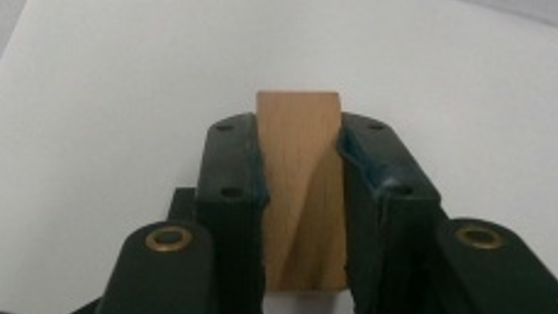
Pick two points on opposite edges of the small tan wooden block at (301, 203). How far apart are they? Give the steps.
Actual size ≈ 3.7 cm
Edges: (297, 94), (305, 291)
Size in the image = √((305 − 297)² + (291 − 94)²) = 197 px
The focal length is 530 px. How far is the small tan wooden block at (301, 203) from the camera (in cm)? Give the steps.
Distance from the camera = focal length × actual size ÷ size in the image = 530 × 3.7 ÷ 197 = 10.0 cm
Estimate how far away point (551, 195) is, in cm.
11.7
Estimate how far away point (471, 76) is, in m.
0.123
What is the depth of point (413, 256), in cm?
8.2
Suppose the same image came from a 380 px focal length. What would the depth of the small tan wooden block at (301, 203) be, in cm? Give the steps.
Distance from the camera = focal length × actual size ÷ size in the image = 380 × 3.7 ÷ 197 = 7.1 cm
